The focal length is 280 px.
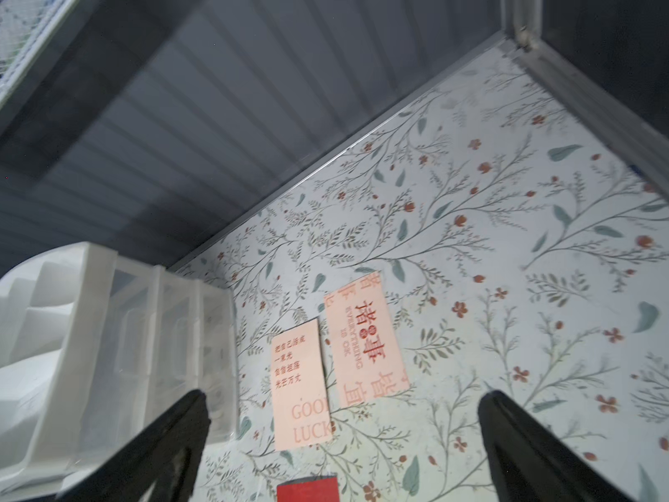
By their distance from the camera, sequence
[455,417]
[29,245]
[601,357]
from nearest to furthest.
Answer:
[601,357] < [455,417] < [29,245]

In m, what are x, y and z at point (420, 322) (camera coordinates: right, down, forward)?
(0.105, 0.081, 0.340)

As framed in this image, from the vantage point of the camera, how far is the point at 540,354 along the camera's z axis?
26.6 cm

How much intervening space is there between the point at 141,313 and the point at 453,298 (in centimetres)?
42.5

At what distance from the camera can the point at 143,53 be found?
38.1 cm

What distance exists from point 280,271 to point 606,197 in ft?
1.466

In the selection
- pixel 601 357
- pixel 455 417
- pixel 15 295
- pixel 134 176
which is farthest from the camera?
pixel 134 176

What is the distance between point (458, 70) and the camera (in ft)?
1.472

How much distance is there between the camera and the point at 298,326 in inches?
17.12

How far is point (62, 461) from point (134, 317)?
158mm

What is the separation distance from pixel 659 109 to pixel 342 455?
0.506 metres

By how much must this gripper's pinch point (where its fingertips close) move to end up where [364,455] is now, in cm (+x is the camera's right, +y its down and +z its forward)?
(2.9, 16.8, 22.7)

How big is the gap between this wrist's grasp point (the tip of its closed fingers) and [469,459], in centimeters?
25.6

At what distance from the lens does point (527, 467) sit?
7.1cm

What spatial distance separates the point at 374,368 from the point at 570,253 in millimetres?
246

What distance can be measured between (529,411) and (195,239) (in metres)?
0.685

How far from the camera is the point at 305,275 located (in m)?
0.467

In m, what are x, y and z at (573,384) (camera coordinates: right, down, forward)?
(0.218, 0.113, 0.246)

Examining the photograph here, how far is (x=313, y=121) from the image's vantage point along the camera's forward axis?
0.507 meters

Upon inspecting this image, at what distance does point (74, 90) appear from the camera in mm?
399

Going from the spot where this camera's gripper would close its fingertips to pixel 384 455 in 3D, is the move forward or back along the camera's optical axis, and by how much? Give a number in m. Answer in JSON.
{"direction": "forward", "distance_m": 0.215}

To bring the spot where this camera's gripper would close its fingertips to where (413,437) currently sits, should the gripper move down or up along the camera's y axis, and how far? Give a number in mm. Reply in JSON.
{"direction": "down", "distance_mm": 138}

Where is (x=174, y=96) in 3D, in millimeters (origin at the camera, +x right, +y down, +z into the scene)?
(-238, -215, 428)

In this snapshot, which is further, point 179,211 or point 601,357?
point 179,211

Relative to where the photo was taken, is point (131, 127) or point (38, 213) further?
point (38, 213)

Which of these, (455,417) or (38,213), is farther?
(38,213)

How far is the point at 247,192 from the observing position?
1.983ft
